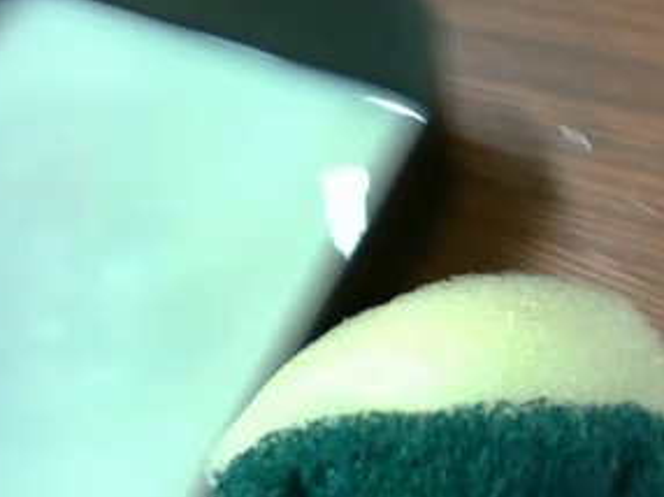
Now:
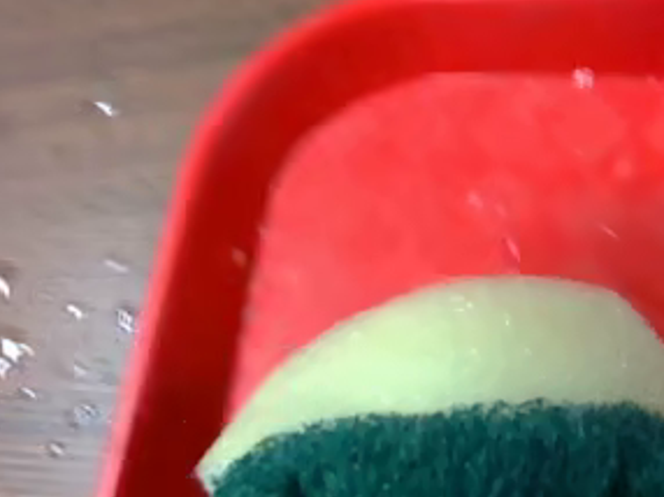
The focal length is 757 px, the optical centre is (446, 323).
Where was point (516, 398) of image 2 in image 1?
moved
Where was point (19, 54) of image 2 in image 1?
out of view
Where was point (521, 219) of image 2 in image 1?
out of view
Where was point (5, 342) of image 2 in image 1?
hidden
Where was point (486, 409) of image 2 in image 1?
moved
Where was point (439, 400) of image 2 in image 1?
moved
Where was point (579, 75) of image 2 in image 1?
out of view
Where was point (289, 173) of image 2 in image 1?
out of view
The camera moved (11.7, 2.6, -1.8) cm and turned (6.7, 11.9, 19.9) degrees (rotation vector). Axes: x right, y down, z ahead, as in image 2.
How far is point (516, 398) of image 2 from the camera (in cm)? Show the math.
Same point in image 1: it moved, so can't triangulate
Estimated depth ≈ 6.5 cm
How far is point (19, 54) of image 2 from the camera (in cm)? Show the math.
Same point in image 1: out of view, so can't triangulate
Estimated depth ≈ 19.7 cm
